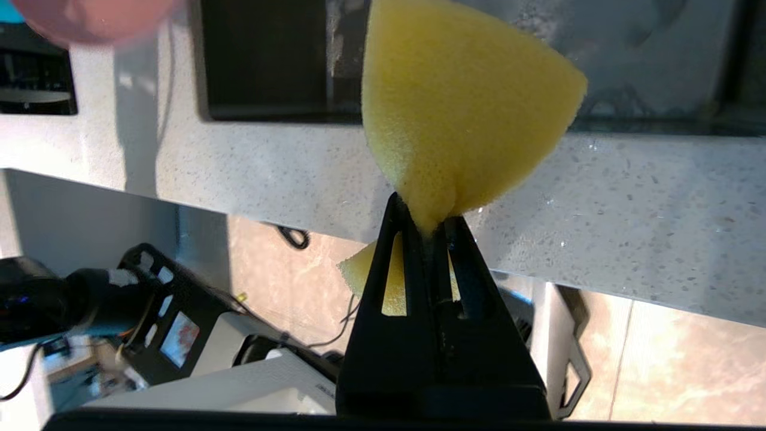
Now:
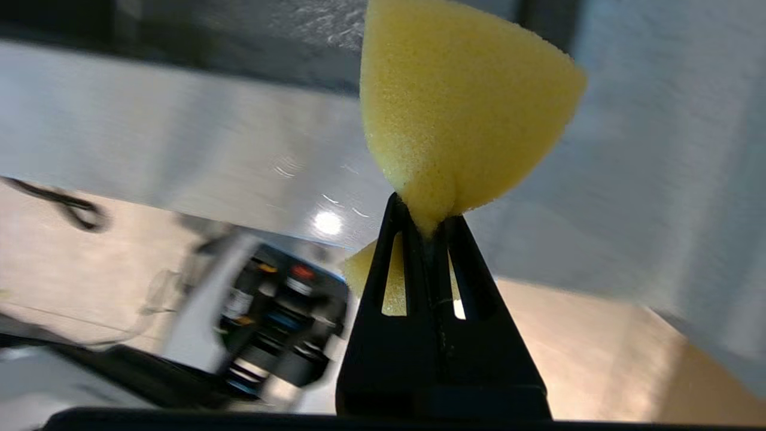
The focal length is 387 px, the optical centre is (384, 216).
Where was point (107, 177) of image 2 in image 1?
[335, 218]
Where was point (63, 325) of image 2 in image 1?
[284, 325]
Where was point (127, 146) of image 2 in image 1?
[350, 192]
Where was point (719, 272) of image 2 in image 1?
out of view
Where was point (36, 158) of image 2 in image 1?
[287, 205]
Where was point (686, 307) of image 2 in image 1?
out of view
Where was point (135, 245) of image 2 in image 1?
[333, 261]
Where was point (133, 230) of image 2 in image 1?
[331, 248]
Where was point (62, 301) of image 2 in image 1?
[283, 306]
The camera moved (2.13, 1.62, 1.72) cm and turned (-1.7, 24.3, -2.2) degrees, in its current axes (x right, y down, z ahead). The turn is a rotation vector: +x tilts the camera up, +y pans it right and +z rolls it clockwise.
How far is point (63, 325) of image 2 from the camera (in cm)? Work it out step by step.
In image 1: (284, 325)
Lens distortion: small
Without the rotation = (284, 325) rotated by (1.7, -24.3, 2.2) degrees = (70, 329)
Disparity in x = 70 − 63 = 7 px, too small to triangulate
Depth by eye ≈ 142.0 cm
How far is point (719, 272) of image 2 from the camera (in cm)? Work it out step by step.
In image 1: out of view, so can't triangulate
Depth by eye ≈ 22.2 cm
